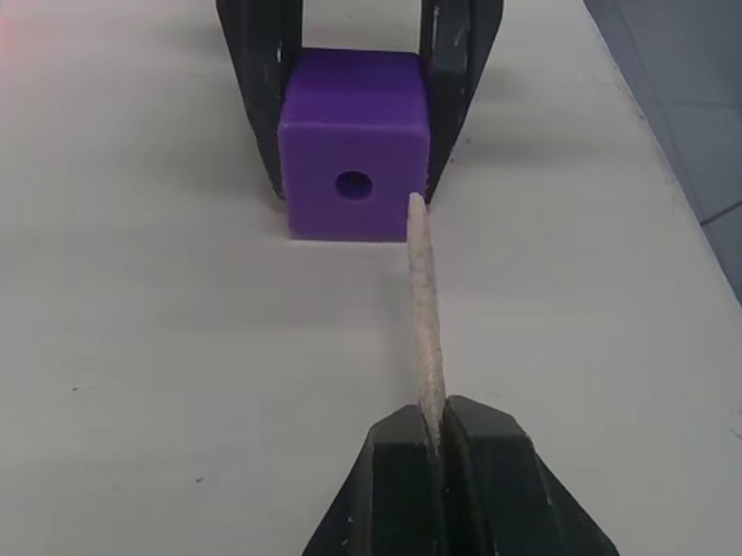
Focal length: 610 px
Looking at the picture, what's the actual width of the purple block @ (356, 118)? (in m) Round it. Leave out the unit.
0.03
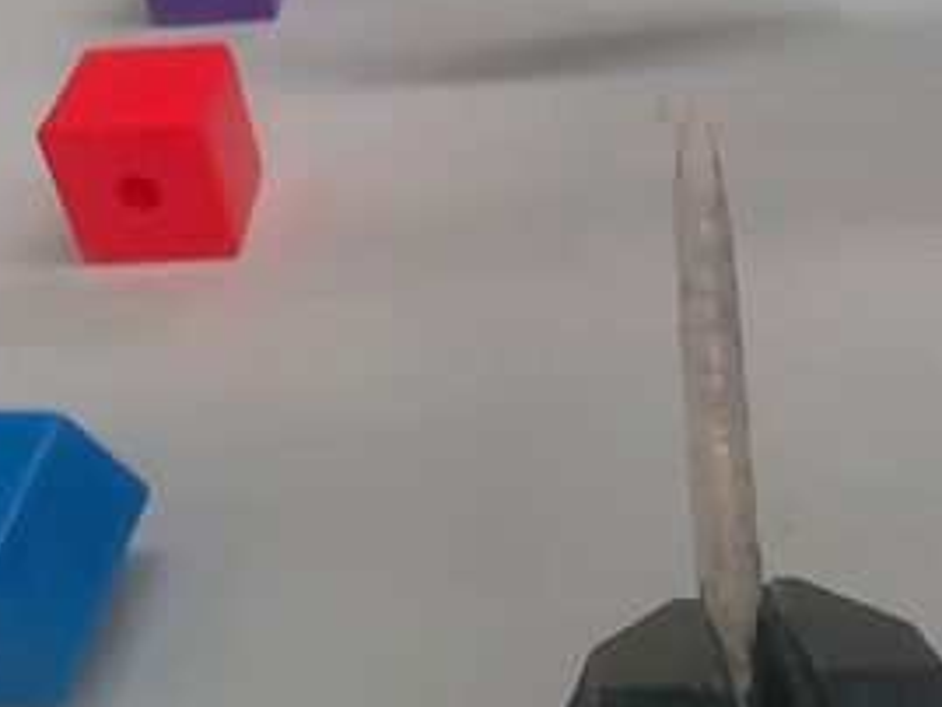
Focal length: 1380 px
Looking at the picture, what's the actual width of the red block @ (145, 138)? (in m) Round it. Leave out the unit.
0.04
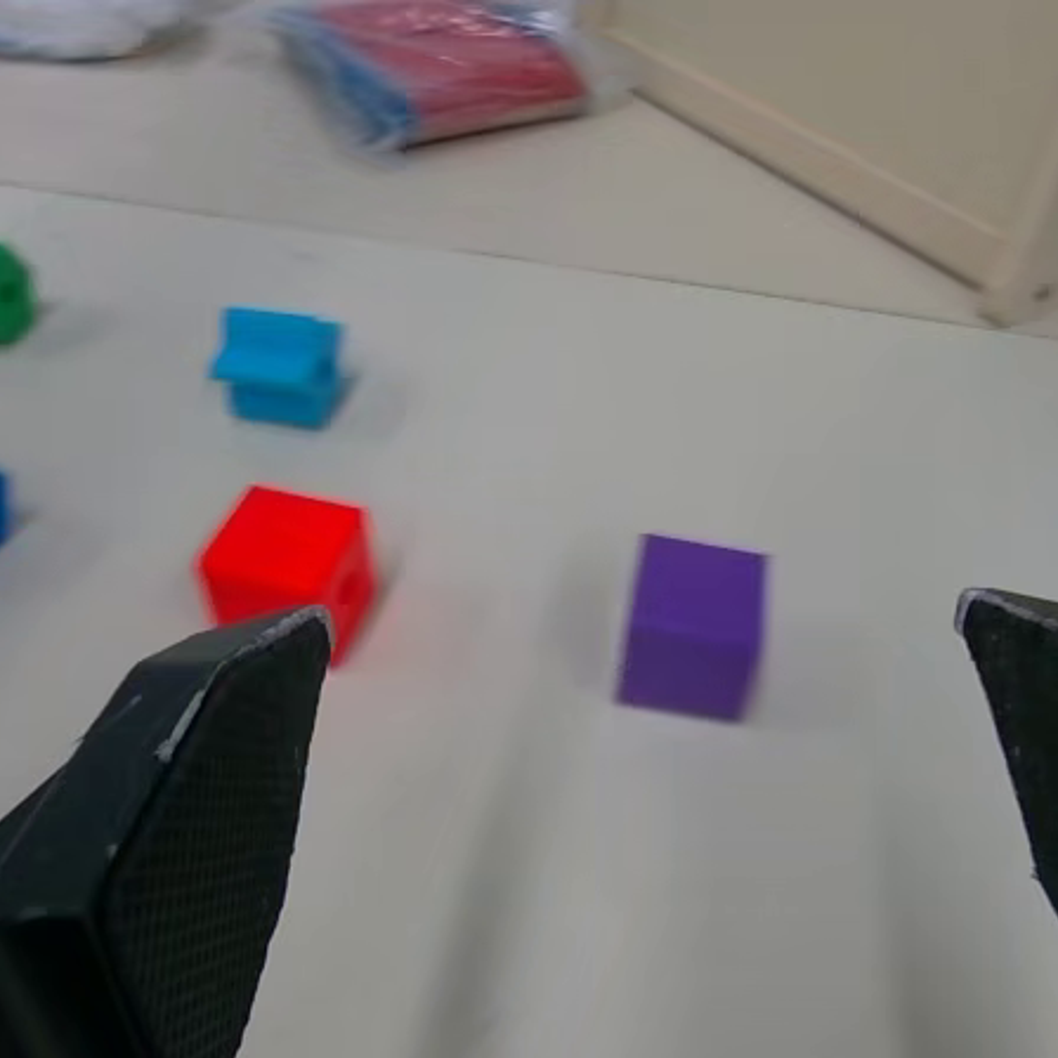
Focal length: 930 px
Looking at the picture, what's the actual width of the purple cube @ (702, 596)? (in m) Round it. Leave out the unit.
0.03
